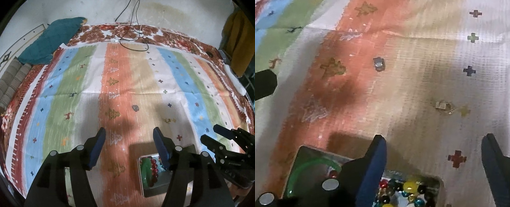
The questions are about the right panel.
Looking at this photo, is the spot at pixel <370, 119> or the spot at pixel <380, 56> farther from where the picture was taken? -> The spot at pixel <380, 56>
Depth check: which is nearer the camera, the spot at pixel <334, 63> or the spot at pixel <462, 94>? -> The spot at pixel <462, 94>
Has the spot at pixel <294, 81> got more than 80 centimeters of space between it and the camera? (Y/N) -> N
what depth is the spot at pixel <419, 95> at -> 27.9 centimeters
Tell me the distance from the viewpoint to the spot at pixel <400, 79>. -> 29.6 centimeters
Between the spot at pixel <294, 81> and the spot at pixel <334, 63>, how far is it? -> 7.0 centimeters
